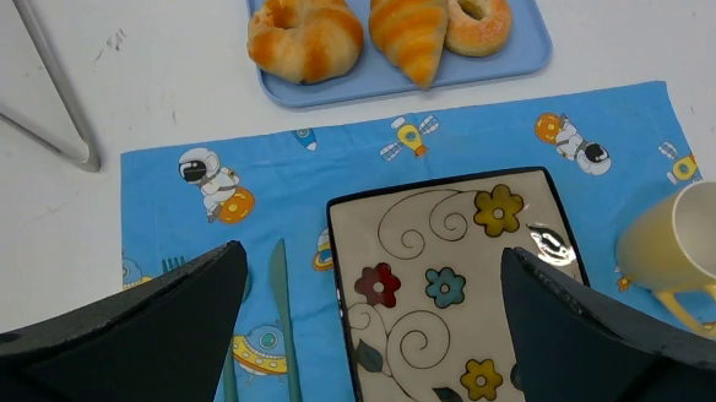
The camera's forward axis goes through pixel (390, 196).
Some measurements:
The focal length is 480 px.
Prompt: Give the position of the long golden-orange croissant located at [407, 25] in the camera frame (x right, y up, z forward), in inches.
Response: (0.6, 6.3, 17.5)

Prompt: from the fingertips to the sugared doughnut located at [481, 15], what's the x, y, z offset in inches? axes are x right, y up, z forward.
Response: (3.9, 8.1, 13.5)

